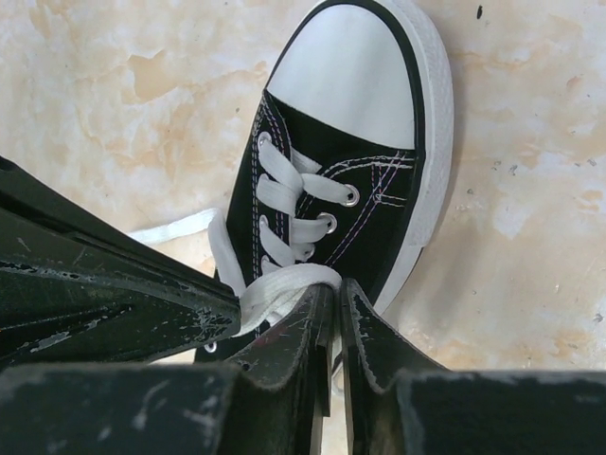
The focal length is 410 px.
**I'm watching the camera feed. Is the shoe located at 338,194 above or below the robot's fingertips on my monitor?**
Above.

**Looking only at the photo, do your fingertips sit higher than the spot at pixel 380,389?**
Yes.

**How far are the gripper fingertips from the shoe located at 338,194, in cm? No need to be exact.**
4cm.

